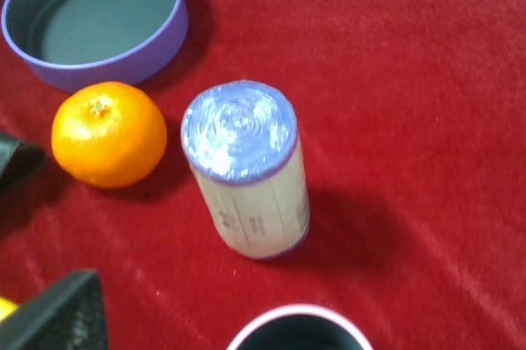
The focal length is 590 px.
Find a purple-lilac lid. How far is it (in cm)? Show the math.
Pixel: (239, 126)
Endpoints: (183, 147), (295, 119)
Apparent span = sqrt((295 - 183)^2 + (147 - 119)^2) = 115 px
Physical span ≈ 6.0 cm
Depth = focal length * physical span / apparent span = 590 * 6.0 / 115 = 30.8 cm
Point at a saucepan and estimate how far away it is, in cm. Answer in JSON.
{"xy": [96, 13], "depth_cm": 51.6}
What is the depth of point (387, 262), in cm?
38.9
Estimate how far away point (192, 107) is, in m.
0.322
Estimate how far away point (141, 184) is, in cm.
42.8
